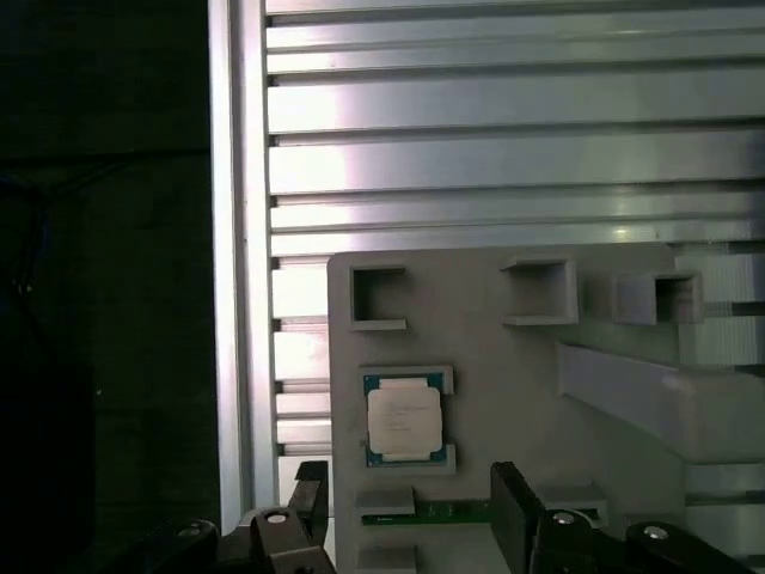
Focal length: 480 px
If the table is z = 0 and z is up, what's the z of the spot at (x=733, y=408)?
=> 142 mm
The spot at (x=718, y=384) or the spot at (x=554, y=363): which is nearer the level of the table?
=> the spot at (x=554, y=363)
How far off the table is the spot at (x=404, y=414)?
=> 17 mm
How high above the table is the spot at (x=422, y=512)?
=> 15 mm
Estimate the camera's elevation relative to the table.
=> 301 mm
